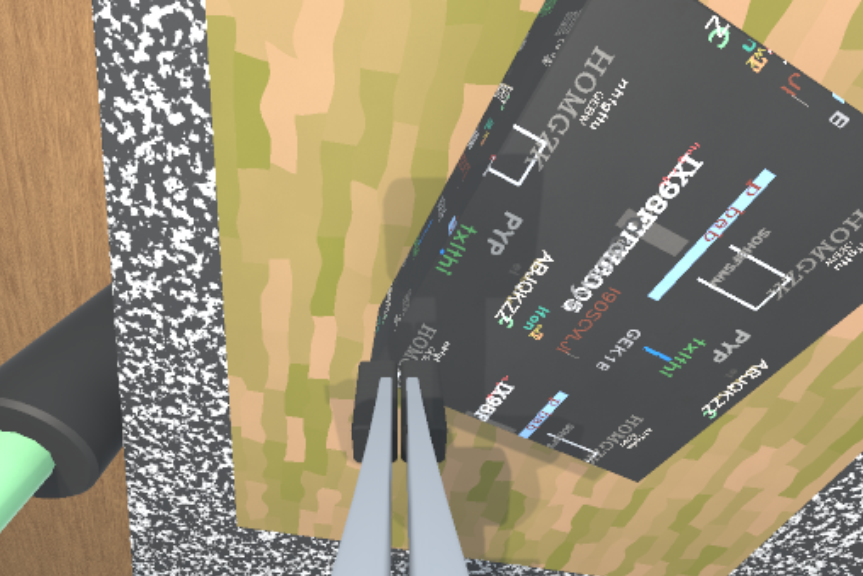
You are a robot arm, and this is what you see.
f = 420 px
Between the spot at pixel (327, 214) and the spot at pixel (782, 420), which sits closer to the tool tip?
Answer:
spot at pixel (327, 214)
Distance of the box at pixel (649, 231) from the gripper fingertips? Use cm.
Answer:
9.3
